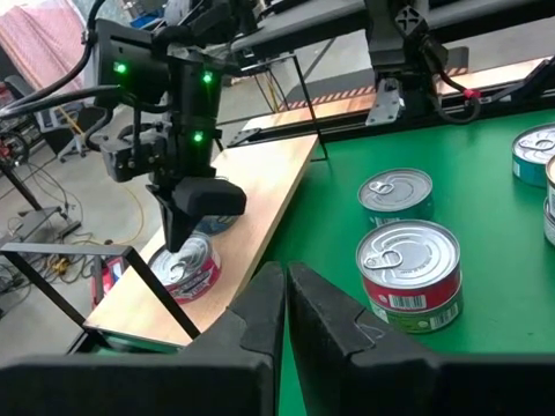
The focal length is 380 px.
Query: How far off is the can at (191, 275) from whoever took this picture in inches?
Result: 15.8 in
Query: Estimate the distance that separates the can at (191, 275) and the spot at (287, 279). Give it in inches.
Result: 12.8 in
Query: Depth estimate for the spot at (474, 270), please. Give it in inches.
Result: 14.7 in
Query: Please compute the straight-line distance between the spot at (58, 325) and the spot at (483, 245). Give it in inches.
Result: 85.9 in
